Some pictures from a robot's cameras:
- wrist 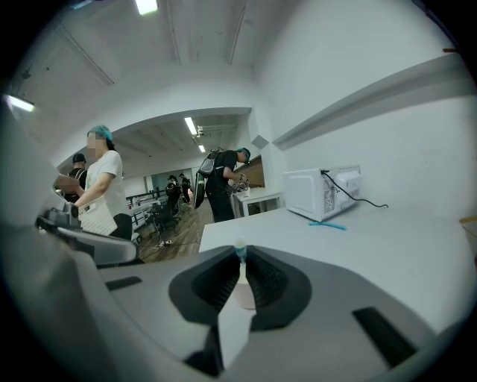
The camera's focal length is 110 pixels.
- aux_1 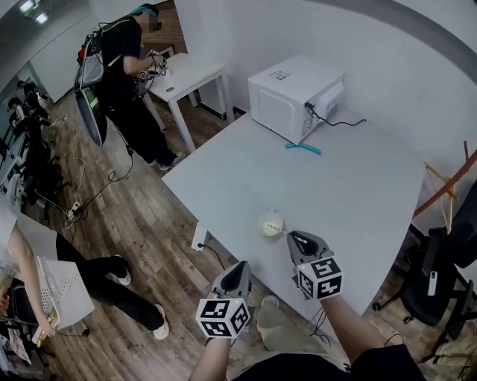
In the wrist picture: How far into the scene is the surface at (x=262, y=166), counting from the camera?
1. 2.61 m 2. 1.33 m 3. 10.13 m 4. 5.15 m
1. 2.61 m

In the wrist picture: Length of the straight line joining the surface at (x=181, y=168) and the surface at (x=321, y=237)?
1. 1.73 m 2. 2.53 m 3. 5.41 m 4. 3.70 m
3. 5.41 m

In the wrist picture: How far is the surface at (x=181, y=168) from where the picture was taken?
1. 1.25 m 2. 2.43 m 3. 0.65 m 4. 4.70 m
4. 4.70 m

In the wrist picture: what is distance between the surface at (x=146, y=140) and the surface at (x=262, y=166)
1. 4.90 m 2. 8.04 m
1. 4.90 m

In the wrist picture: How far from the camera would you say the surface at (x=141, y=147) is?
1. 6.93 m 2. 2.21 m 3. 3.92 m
3. 3.92 m

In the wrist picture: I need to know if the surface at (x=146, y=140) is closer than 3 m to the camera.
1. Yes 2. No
2. No

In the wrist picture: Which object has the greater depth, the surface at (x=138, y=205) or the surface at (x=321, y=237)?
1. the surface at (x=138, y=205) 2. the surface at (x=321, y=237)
1. the surface at (x=138, y=205)

